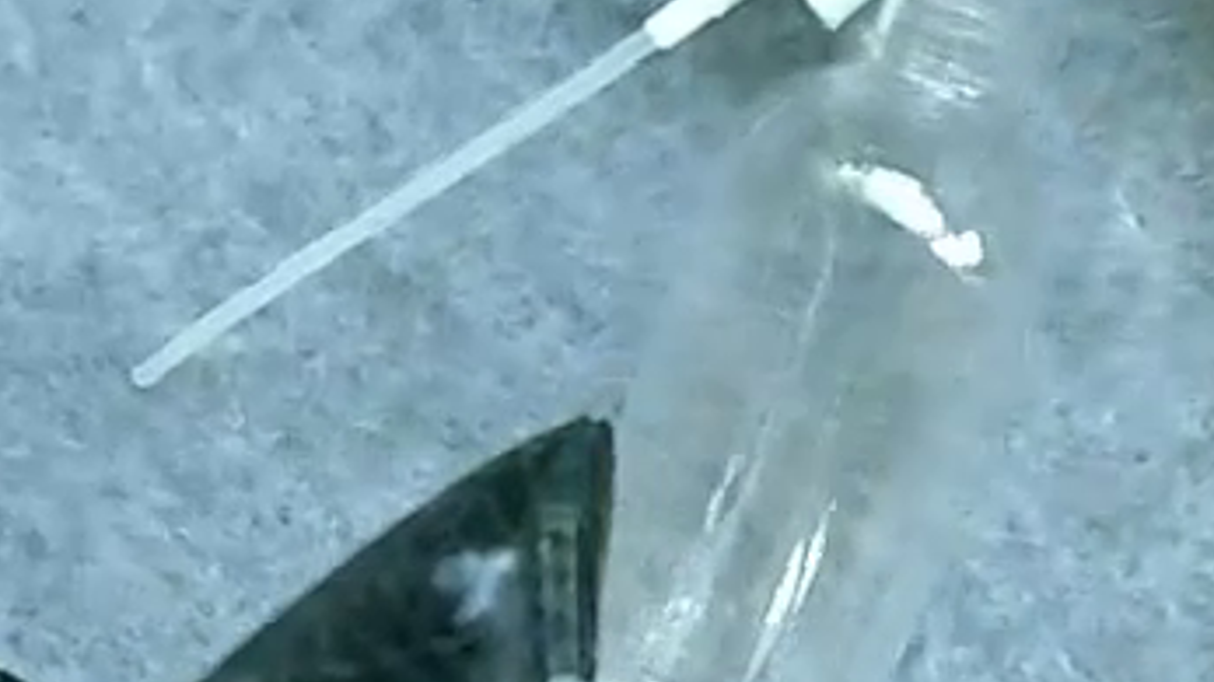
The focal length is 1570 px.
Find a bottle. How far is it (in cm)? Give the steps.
Location: (820, 393)
Edge pixels: (639, 376), (969, 503)
Apparent span = √((969 - 639)² + (503 - 376)²) = 354 px
Actual span ≈ 4.6 cm
Depth = focal length · actual span / apparent span = 1570 · 4.6 / 354 = 20.4 cm
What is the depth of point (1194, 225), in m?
0.197
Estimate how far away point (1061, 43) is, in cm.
19.5
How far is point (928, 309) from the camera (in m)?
0.203
